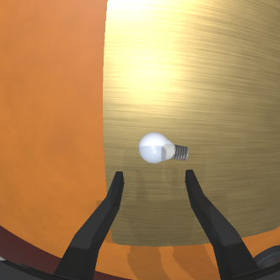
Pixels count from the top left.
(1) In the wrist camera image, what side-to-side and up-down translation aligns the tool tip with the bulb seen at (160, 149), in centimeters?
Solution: right: 0.6 cm, up: 1.0 cm
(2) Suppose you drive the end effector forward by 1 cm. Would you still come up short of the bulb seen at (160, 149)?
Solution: yes
